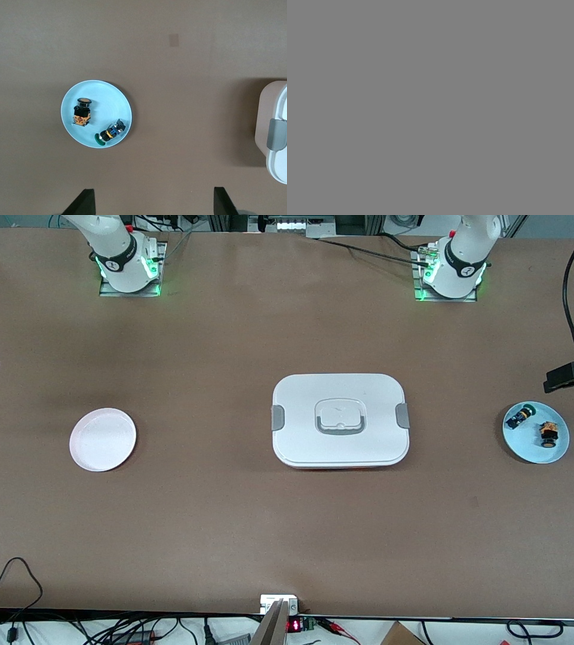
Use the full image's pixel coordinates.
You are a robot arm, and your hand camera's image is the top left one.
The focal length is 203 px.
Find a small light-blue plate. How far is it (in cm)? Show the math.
Pixel: (73, 132)
Opposite edges: (61, 114), (131, 114)
Apparent span = 131 - 61 = 70 px
Real span ≈ 18.6 cm
Depth = focal length * real span / apparent span = 203 * 18.6 / 70 = 53.9 cm
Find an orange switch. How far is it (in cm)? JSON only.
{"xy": [81, 114], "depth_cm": 51.2}
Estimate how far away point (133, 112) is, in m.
0.545
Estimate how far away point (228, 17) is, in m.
0.484
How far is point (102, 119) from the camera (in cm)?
54.5
